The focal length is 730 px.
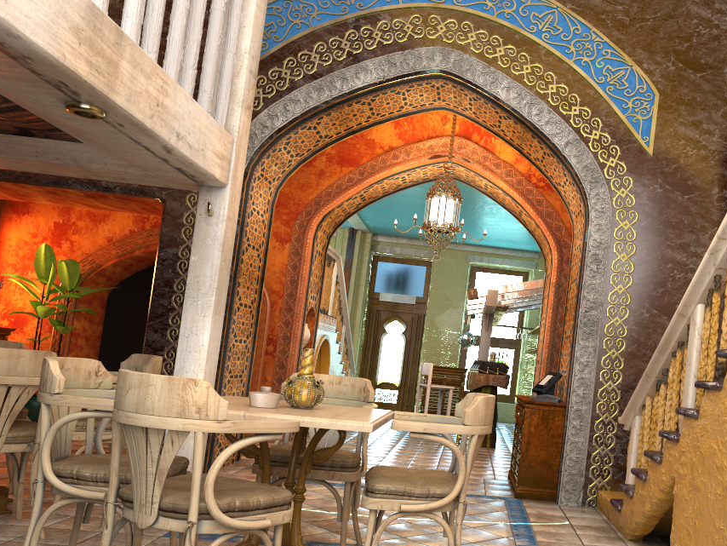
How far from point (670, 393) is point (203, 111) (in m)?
3.88

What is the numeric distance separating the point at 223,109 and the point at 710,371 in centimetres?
389

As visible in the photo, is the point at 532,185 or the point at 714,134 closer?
the point at 714,134

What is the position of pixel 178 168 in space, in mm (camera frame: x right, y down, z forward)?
(-1210, -689, 5365)

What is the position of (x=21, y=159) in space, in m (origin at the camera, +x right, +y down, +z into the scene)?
(-2.34, -0.77, 5.86)

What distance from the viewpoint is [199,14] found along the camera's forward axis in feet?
16.9

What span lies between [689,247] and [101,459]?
586cm

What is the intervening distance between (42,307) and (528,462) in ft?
22.6

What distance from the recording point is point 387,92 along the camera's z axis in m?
8.21

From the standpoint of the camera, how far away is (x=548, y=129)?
24.8 ft

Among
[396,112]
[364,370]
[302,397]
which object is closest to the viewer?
[302,397]

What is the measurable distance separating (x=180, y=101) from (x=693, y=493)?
400cm

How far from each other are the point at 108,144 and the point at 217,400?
96.6 inches

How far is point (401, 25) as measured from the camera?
802cm

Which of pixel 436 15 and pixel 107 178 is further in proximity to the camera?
pixel 436 15

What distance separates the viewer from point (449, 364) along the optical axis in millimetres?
18320

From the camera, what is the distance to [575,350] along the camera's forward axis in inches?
288

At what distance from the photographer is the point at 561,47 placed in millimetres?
7750

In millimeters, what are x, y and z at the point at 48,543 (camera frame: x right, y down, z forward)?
(-1864, 1675, 4896)

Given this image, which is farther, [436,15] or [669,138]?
[436,15]

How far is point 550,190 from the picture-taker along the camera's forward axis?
1076 cm

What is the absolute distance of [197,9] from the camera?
513cm

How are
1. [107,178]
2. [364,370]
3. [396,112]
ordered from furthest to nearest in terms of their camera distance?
[364,370] → [396,112] → [107,178]
